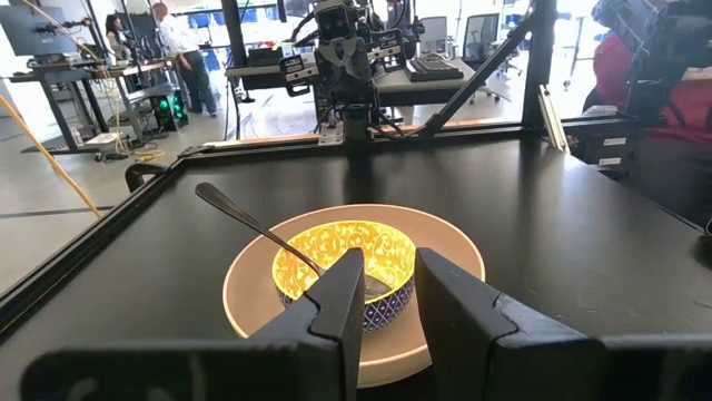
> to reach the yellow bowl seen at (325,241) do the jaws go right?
No
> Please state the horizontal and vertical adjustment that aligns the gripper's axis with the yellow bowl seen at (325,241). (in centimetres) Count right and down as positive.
(-4.2, 9.3)
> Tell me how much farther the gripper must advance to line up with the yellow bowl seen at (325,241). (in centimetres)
21.0
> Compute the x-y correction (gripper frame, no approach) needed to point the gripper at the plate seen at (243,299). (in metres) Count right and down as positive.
(-0.107, 0.121)
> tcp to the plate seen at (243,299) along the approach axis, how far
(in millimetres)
157
